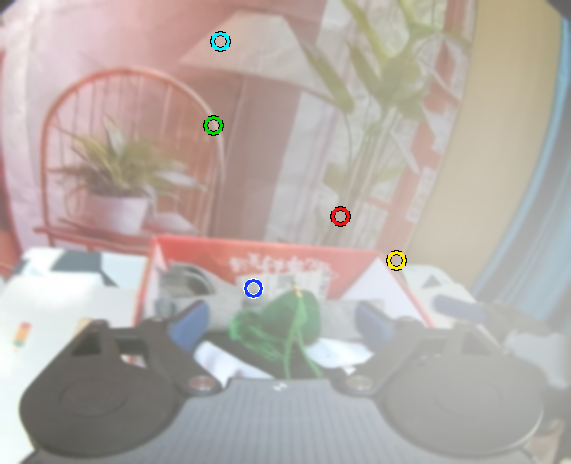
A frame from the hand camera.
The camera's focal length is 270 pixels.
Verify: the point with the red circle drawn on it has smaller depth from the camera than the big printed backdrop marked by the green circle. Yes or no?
No.
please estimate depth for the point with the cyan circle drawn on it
351mm.
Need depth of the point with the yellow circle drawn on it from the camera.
698mm.
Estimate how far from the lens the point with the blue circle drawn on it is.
342mm.
